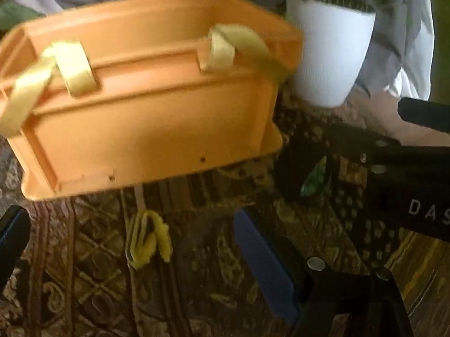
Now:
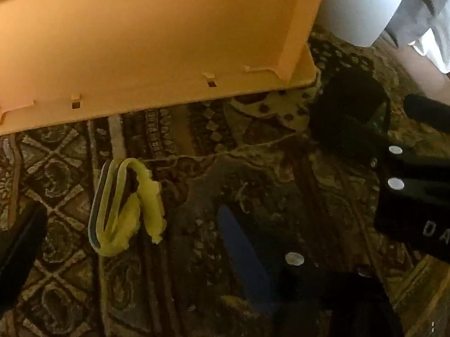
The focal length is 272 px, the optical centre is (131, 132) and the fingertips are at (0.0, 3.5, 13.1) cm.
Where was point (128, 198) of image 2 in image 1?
[148, 235]
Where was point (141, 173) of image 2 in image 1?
[156, 219]
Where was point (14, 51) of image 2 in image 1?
[71, 144]
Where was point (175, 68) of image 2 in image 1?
[178, 152]
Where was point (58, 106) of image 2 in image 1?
[99, 178]
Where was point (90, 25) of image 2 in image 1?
[121, 129]
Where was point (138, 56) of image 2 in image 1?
[152, 146]
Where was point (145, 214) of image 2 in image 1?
[159, 244]
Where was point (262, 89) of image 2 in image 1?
[239, 159]
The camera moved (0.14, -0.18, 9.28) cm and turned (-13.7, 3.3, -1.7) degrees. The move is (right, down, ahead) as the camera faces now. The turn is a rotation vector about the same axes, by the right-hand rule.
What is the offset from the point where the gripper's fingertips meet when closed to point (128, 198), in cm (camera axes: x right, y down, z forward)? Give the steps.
In image 1: (148, 235)
Lens distortion: too large to triangulate
Depth ≈ 14.4 cm
Right of the camera = (x − centre x) × depth ÷ focal length = (128 − 131) × 14.4 ÷ 272 = -0.2 cm
Down from the camera = (y − centre y) × depth ÷ focal length = (198 − 132) × 14.4 ÷ 272 = 3.5 cm
Offset = (right, down, depth) − fingertips = (-0.2, 3.5, 14.4) − (0.0, 3.5, 13.1) = (-0.2, 0.0, 1.3) cm
Would the fingertips close on that exact spot? maybe
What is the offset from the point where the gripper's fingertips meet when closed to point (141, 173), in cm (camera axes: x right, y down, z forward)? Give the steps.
In image 1: (156, 219)
Lens distortion: too large to triangulate
Depth ≈ 14.6 cm
Right of the camera = (x − centre x) × depth ÷ focal length = (141 − 131) × 14.6 ÷ 272 = 0.5 cm
Down from the camera = (y − centre y) × depth ÷ focal length = (173 − 132) × 14.6 ÷ 272 = 2.2 cm
Offset = (right, down, depth) − fingertips = (0.5, 2.2, 14.6) − (0.0, 3.5, 13.1) = (0.5, -1.3, 1.5) cm
Would the fingertips close on that exact spot? no
